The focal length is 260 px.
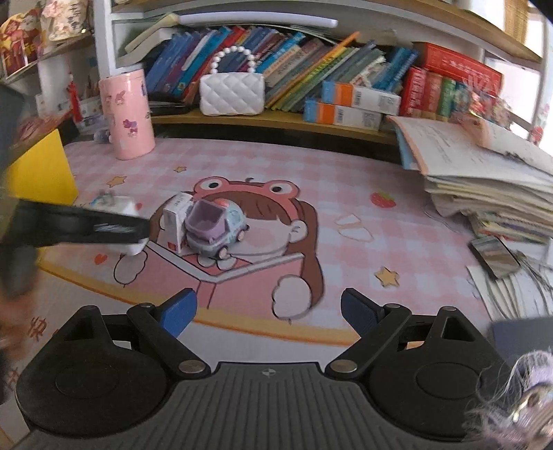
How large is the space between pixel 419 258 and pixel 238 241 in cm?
19.6

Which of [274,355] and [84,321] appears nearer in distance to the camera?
[84,321]

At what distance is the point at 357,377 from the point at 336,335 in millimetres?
143

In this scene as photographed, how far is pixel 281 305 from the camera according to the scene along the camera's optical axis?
206 millimetres

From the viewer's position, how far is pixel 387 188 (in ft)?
1.150

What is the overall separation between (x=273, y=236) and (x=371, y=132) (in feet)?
1.009

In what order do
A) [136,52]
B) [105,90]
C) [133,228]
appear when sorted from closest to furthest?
1. [133,228]
2. [105,90]
3. [136,52]

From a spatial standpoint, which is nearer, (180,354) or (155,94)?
(180,354)

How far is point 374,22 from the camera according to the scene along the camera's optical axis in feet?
1.326

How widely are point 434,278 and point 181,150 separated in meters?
0.439

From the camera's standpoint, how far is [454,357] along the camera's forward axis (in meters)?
0.050

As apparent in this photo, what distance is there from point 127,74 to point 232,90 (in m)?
0.199

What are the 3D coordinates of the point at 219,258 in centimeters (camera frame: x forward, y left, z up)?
(24.0, 4.6, -2.7)

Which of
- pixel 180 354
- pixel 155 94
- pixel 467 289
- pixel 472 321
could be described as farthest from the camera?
pixel 155 94

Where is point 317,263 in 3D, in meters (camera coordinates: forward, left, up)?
(0.241, -0.047, -0.032)

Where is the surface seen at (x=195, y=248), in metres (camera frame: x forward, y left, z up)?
(0.237, 0.068, -0.018)

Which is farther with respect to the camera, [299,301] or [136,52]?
[136,52]

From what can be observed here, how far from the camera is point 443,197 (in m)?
0.285

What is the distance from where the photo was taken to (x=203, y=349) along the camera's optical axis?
17.4cm

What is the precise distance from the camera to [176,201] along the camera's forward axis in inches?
8.74

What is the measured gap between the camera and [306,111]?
439 millimetres

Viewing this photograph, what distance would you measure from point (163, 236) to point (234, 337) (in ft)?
0.468

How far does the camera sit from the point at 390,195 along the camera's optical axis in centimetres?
33.8
